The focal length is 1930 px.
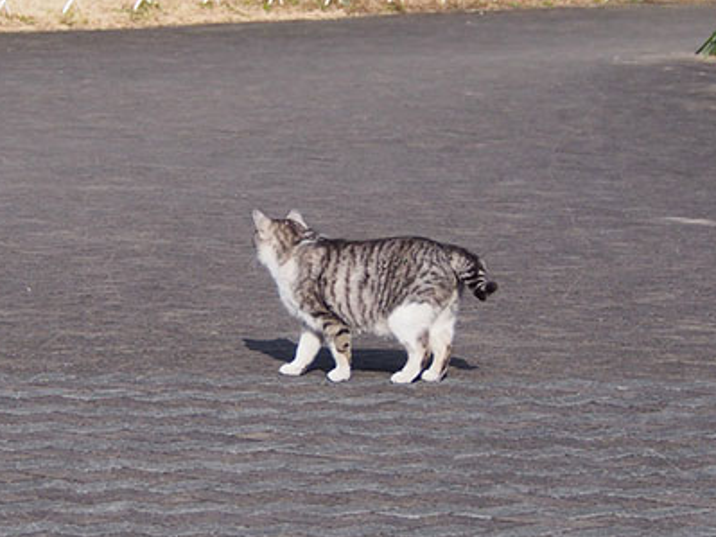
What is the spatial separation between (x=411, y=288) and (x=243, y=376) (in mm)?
1013

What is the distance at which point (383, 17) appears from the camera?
29356 millimetres

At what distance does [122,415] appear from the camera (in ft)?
28.1

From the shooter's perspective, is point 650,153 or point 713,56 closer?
point 650,153

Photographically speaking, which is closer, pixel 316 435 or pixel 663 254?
pixel 316 435

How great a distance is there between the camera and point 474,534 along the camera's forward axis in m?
6.88

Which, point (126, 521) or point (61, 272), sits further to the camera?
point (61, 272)

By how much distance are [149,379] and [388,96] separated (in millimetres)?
11829

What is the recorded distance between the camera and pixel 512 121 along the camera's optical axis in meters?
19.0

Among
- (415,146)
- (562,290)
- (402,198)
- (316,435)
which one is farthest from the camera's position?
(415,146)

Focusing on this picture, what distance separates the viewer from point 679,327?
1060 cm

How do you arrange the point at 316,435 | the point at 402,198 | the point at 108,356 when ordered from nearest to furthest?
the point at 316,435 < the point at 108,356 < the point at 402,198

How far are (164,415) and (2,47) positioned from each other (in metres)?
17.3

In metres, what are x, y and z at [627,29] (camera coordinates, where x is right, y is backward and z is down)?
(3.85, -27.67, -3.42)

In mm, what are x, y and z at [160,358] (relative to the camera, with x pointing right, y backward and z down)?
(-998, -9754, 453)

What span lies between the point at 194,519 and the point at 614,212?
7.88 meters

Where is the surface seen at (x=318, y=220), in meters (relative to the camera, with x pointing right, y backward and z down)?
(-0.28, -13.82, -0.35)

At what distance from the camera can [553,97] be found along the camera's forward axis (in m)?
20.4

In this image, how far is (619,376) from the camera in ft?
31.0

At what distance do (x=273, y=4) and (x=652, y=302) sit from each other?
19541 mm

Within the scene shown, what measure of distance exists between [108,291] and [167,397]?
2.66 meters

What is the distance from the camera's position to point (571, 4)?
106 ft

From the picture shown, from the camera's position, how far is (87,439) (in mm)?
8151
